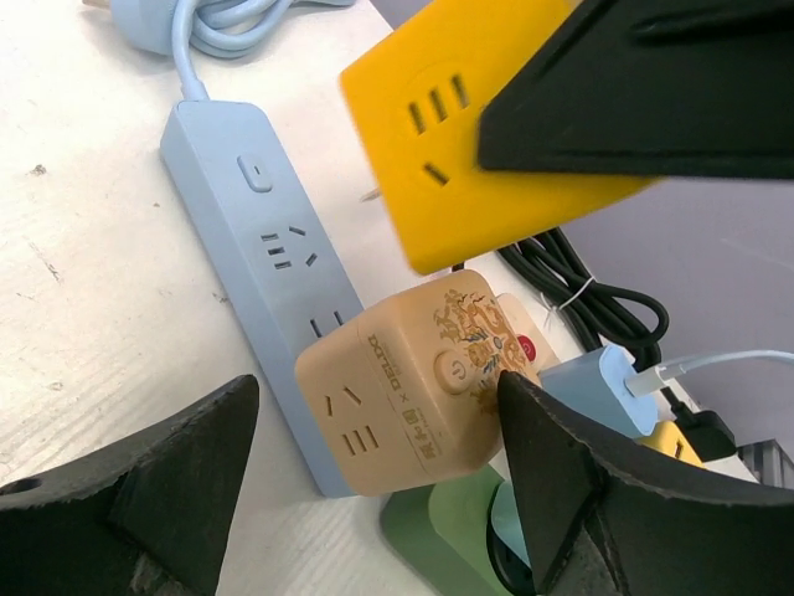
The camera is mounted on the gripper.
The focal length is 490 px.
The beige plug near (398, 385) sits 2.0 cm from the gripper's fingertips.
